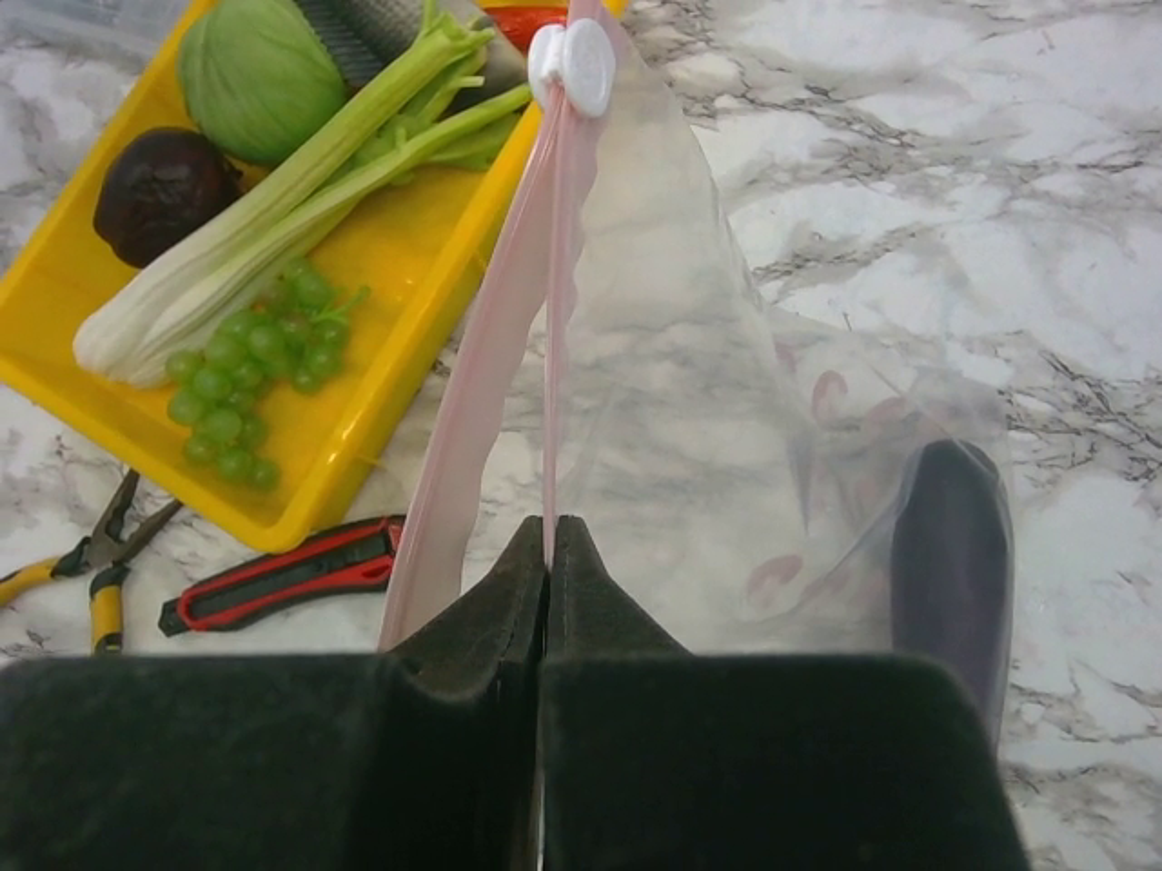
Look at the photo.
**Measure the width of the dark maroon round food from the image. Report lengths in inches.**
~2.2 in

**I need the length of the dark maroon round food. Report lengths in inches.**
~3.3 in

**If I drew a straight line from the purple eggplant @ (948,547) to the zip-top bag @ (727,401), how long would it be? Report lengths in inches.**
~5.0 in

